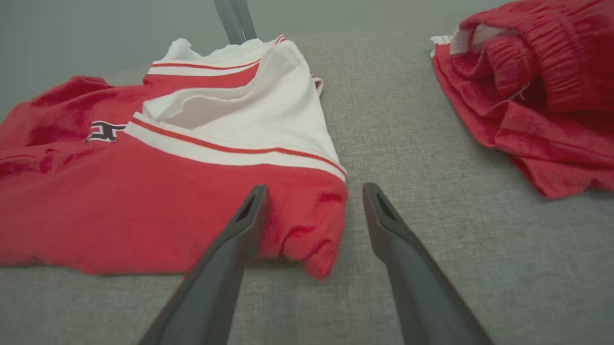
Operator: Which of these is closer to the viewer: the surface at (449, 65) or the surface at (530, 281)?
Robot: surface at (530, 281)
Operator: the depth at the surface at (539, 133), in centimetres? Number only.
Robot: 11.3
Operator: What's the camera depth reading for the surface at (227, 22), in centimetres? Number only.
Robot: 54.9
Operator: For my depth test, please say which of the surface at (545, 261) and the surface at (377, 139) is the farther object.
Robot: surface at (377, 139)
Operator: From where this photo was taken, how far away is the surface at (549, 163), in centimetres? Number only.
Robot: 11.4
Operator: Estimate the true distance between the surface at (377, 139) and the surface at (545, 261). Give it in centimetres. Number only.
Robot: 10.1
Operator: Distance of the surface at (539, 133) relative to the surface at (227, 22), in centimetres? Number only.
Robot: 62.9
